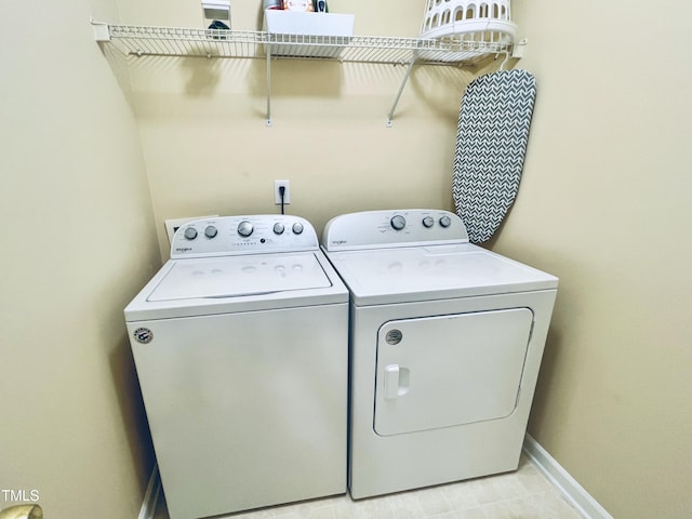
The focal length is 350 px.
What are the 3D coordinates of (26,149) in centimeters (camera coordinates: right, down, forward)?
(-72, -25, 78)

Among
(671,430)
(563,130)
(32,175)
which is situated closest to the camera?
(32,175)

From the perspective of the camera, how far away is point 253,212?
68.1 inches

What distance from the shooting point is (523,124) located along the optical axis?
1430mm

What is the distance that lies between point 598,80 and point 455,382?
1.15 meters

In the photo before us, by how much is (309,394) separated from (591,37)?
1554mm

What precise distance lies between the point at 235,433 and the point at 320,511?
51 centimetres

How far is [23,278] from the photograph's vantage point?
2.41 feet

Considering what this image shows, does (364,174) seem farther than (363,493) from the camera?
Yes

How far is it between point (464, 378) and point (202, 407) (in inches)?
35.8

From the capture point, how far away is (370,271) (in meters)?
1.30

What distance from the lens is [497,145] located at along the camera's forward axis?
152 cm

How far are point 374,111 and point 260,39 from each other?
599 millimetres

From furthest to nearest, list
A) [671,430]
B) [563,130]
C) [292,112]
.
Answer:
[292,112] → [563,130] → [671,430]

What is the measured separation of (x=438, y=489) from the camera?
1446 mm

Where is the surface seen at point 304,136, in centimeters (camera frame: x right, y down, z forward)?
(-20, -60, 168)

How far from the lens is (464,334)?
1200 mm

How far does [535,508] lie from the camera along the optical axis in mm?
1361

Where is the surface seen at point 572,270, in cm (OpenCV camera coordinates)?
(86, 4, 131)

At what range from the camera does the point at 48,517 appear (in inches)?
29.2

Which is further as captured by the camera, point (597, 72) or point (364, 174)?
point (364, 174)

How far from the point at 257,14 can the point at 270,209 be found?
0.83 metres
